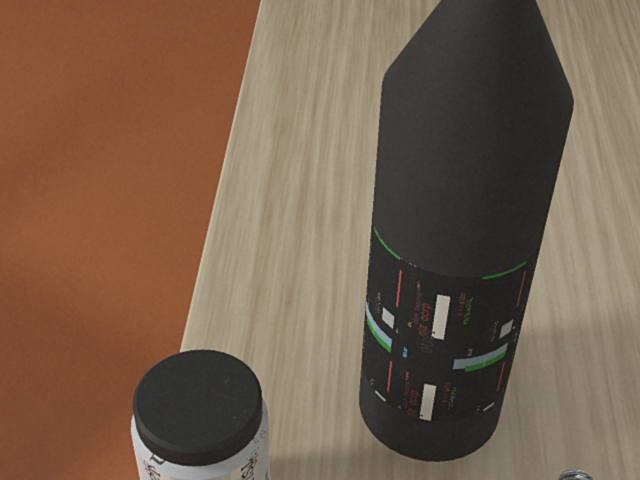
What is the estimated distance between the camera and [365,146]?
2.596 feet

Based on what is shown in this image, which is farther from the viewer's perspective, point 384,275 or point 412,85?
point 384,275

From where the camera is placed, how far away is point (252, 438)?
46.1 cm

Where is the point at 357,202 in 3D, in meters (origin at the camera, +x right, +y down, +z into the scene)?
(0.029, -0.029, 0.740)

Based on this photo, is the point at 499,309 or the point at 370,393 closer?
the point at 499,309

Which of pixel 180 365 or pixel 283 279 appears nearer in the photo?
pixel 180 365

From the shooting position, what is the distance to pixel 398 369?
525mm

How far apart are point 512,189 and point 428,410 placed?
16.2 centimetres

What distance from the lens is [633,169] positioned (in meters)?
0.775

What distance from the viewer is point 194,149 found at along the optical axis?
2116 millimetres

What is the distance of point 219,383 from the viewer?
1.542 ft

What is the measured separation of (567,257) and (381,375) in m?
0.224

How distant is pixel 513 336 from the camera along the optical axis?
517mm

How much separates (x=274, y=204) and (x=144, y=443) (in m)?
0.310

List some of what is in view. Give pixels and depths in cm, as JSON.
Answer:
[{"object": "jar", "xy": [200, 420], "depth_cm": 45.4}]

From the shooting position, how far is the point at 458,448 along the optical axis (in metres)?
0.563

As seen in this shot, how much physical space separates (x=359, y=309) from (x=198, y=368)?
0.202m

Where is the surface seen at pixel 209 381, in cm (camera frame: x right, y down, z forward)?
(-5.4, 6.9, 47.1)
